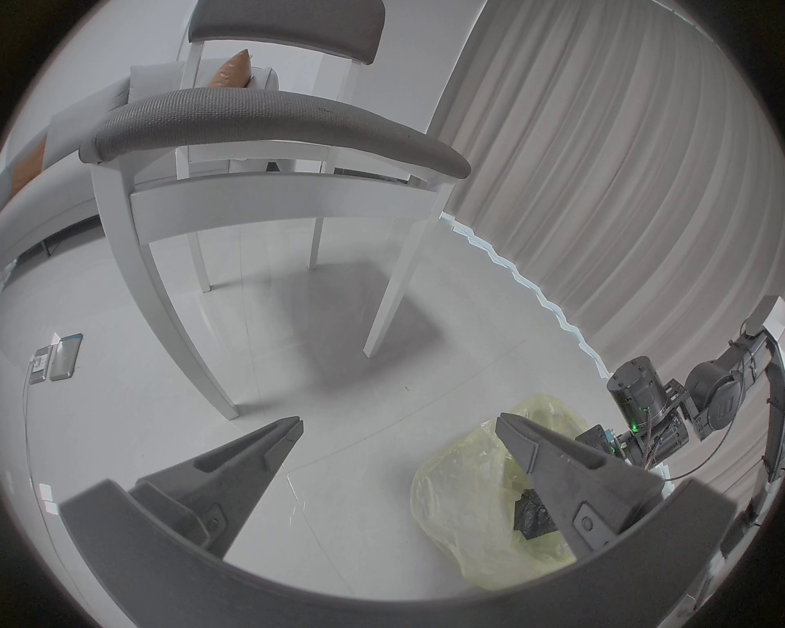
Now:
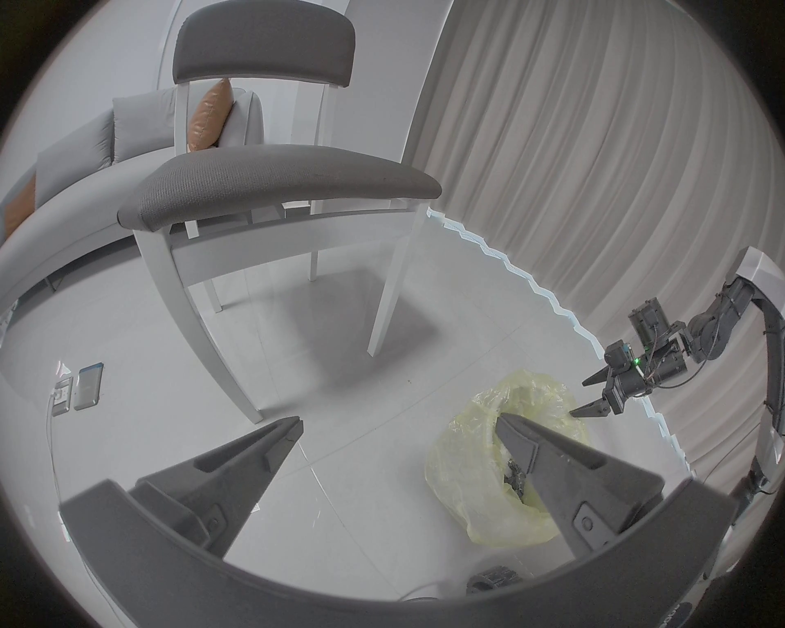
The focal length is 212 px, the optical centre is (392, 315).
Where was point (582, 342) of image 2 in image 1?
[586, 359]
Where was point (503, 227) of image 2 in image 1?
[514, 236]
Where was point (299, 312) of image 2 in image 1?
[293, 301]
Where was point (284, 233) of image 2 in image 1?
[274, 185]
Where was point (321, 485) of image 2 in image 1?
[298, 497]
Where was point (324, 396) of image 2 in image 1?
[310, 397]
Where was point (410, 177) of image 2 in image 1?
[437, 146]
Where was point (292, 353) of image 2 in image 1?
[280, 345]
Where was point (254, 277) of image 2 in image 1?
[250, 259]
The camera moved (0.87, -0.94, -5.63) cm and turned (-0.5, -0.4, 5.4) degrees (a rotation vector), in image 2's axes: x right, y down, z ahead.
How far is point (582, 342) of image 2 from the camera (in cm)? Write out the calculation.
Match in image 1: (586, 359)
Lens distortion: too large to triangulate
Depth ≈ 94.6 cm
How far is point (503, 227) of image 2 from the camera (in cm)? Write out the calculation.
Match in image 1: (514, 236)
Lens distortion: too large to triangulate
Depth ≈ 128.8 cm
